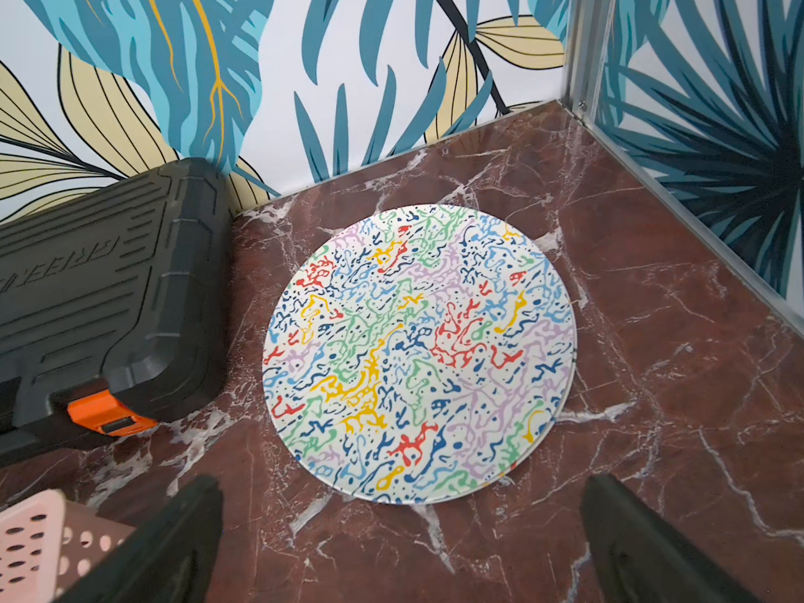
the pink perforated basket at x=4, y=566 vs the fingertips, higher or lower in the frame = lower
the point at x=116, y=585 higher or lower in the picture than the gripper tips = lower
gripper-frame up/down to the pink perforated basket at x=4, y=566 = 16.7 cm down
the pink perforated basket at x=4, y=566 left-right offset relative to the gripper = 24.8 cm left
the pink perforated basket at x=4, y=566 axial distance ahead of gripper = 7.0 cm
